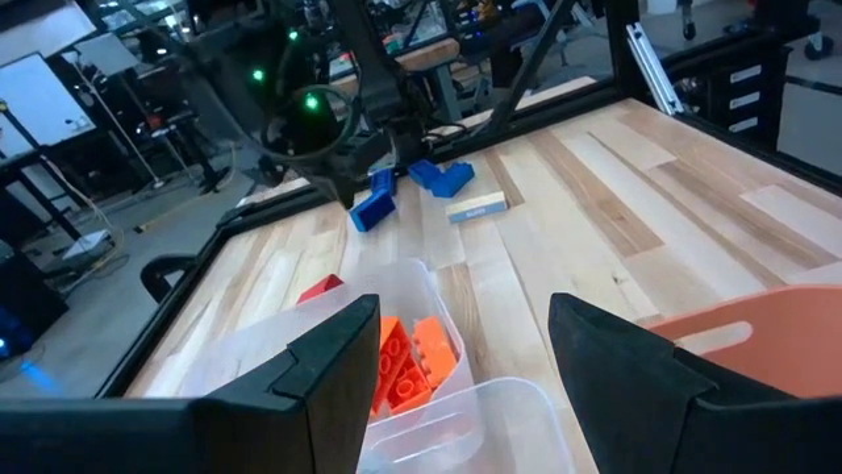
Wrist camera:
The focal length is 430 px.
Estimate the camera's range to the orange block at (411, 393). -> The orange block at (411, 393) lies at roughly 30.1 centimeters from the camera.
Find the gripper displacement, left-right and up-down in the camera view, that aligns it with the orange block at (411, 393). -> In the plane at right angles to the fingers, the tool must move to align with the orange block at (411, 393) by 2.1 centimeters left and 14.8 centimeters down.
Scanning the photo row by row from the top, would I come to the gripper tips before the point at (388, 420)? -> Yes.
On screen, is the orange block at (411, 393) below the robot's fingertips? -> Yes.
